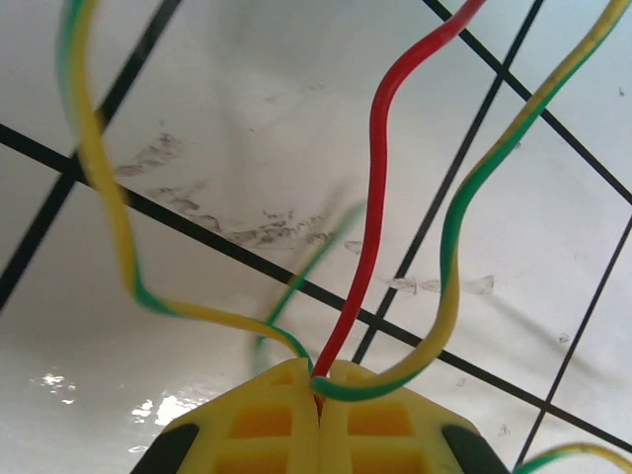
From the viewpoint of this photo, point (300, 75) is 11.3 centimetres away.
From the viewpoint of this photo, point (197, 49) is 10.2 centimetres away.
From the viewpoint of this photo, point (141, 357) is 10.6 centimetres away.
From the viewpoint of this photo, point (355, 57) is 11.8 centimetres away.
From the viewpoint of this photo, point (572, 109) is 15.4 centimetres away.
From the viewpoint of this photo, point (87, 28) is 9.3 centimetres away.
The distance between the lens and point (535, 309) is 16.0 centimetres.
